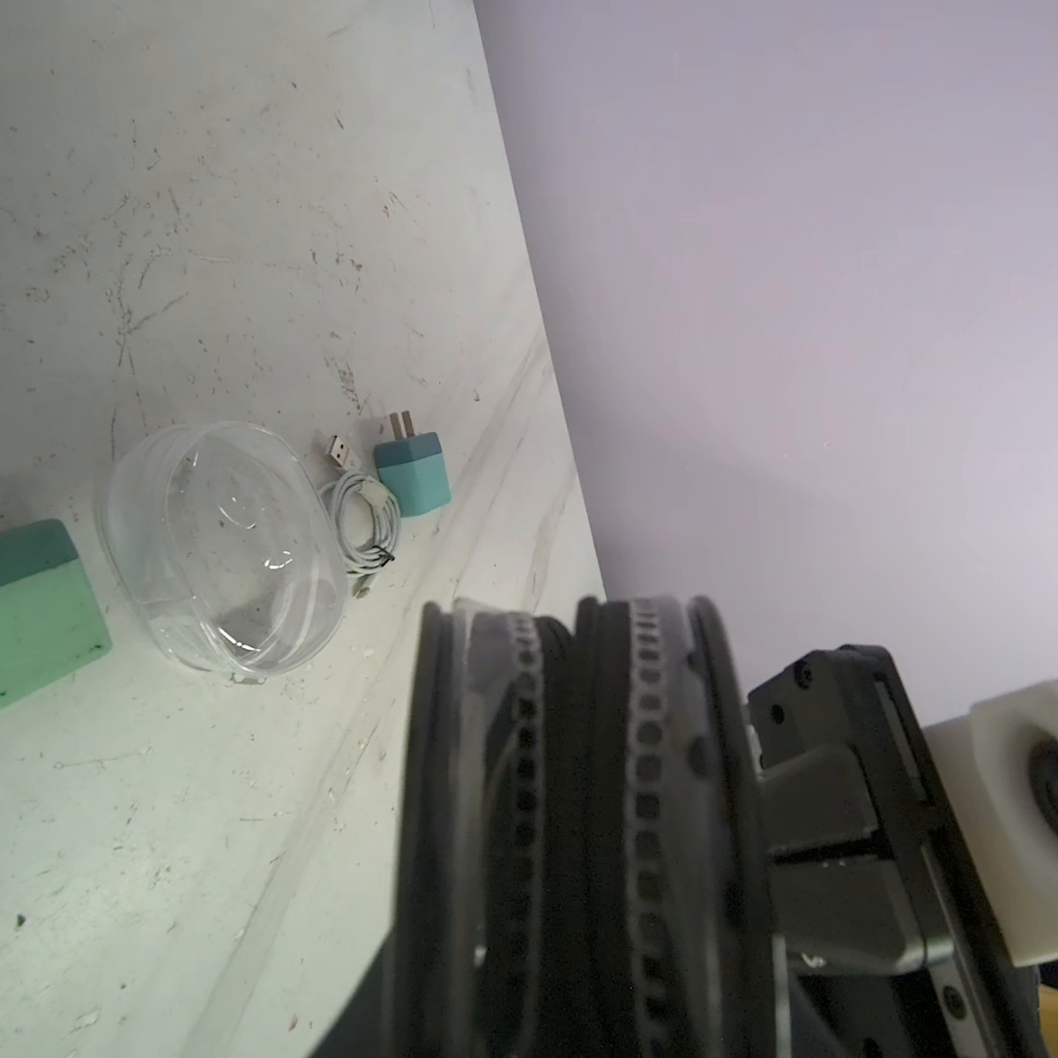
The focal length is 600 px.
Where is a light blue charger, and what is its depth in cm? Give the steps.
Pixel: (414, 473)
Edges: (399, 414), (421, 514)
Size in pixels = √((421 - 399)² + (514 - 414)²) = 102 px
Physical size ≈ 6.4 cm
Depth = focal length · physical size / size in pixels = 600 · 6.4 / 102 = 37.6 cm
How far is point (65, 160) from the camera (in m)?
0.23
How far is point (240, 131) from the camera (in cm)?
31.5
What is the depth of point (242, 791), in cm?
26.8
